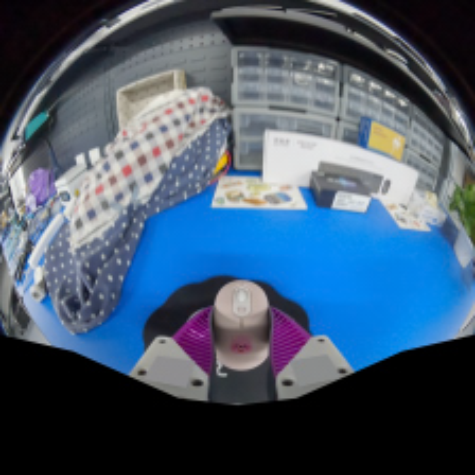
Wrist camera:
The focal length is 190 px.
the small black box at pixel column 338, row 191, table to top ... 5.5 cm
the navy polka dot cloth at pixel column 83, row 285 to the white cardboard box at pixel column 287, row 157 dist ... 50.1 cm
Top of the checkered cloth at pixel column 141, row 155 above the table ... 24.0 cm
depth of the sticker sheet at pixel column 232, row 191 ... 44.7 cm
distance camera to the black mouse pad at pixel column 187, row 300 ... 23.7 cm
